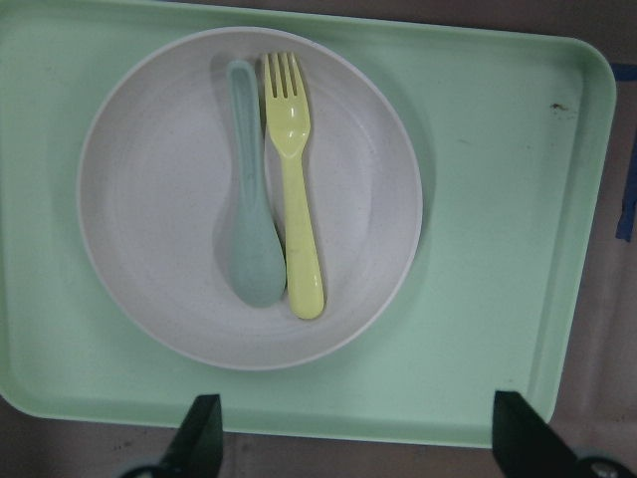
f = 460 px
Question: From the camera, how far is pixel column 195, row 146? [cm]
Answer: 28.3 cm

Question: I want to know how far pixel column 524, row 358 is from the camera. [cm]
Answer: 31.5 cm

Question: Depth-wise, which is further back, pixel column 401, row 94 or pixel column 531, row 462?
Answer: pixel column 401, row 94

Question: the depth at pixel column 430, row 208? [cm]
Answer: 29.4 cm

Question: Depth of pixel column 187, row 130 from the viewer? [cm]
Answer: 28.1 cm

Question: how far is pixel column 401, row 94 from pixel column 524, row 358 in real life
[cm]
Answer: 19.5 cm

